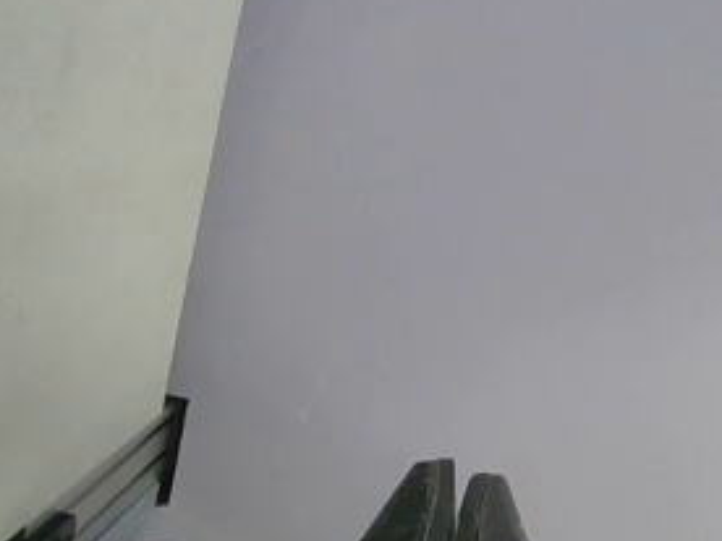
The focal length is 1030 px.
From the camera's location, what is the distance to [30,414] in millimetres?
554

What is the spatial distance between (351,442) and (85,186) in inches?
13.89

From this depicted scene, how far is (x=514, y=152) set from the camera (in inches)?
30.12

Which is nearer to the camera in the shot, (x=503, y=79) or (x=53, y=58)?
(x=53, y=58)

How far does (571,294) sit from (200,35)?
0.32m

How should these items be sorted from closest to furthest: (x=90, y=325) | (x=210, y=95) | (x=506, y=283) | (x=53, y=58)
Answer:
(x=53, y=58) → (x=90, y=325) → (x=210, y=95) → (x=506, y=283)

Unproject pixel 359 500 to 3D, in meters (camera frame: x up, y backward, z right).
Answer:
(-0.188, -0.834, 0.000)

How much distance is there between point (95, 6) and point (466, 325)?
38.2 cm

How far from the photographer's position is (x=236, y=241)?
808mm

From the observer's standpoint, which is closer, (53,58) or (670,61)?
(53,58)

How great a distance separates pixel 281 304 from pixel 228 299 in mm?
41

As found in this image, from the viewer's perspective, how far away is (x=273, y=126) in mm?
789

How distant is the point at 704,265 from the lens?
0.76 m

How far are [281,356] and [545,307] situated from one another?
0.21 metres

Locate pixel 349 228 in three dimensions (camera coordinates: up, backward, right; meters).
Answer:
(0.030, -0.794, -0.007)

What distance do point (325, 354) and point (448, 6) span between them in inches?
10.88

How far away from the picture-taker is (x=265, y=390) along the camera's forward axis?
0.83 m

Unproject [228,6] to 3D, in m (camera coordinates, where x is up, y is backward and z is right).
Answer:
(0.174, -0.721, -0.085)

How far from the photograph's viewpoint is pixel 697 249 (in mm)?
754

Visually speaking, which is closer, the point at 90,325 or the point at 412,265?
the point at 90,325

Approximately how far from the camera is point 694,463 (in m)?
0.78

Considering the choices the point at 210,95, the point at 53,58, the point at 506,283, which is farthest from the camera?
the point at 506,283

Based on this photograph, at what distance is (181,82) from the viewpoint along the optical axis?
0.66 m
